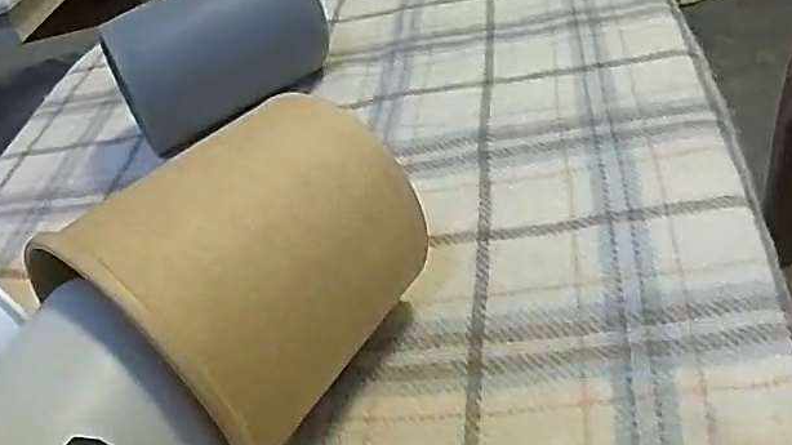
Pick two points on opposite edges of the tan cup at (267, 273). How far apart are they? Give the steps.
Actual size ≈ 7.3 cm
Endpoints: (155, 169), (353, 353)
Size in pixels = √((353 − 155)² + (353 − 169)²) = 270 px
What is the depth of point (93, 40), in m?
0.766
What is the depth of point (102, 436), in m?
0.160
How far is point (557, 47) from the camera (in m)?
0.365
